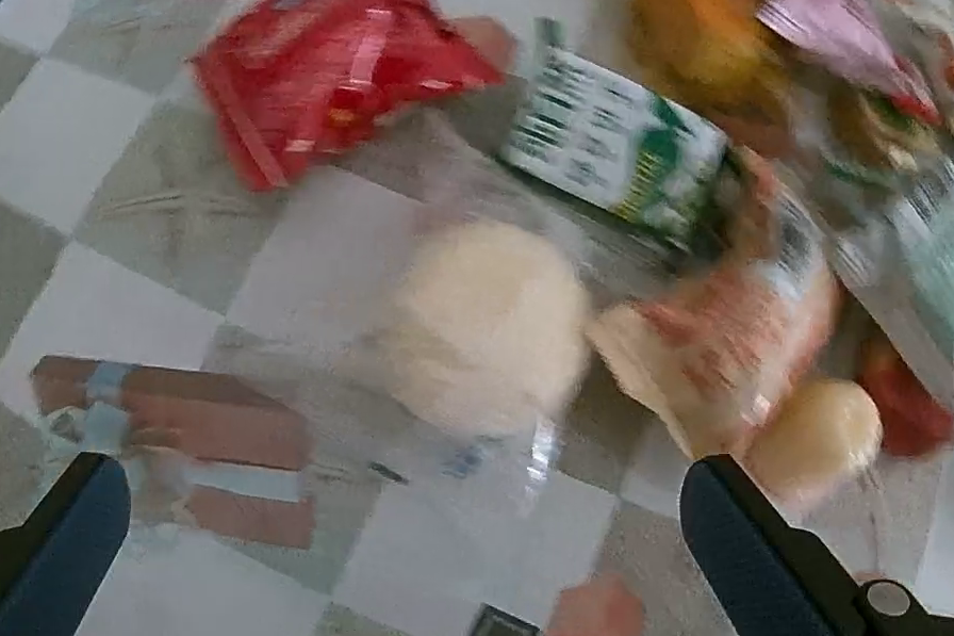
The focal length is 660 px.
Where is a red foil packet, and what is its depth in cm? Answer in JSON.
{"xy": [299, 80], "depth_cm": 18.9}
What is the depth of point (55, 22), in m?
0.24
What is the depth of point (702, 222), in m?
0.19
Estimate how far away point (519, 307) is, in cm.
15.8
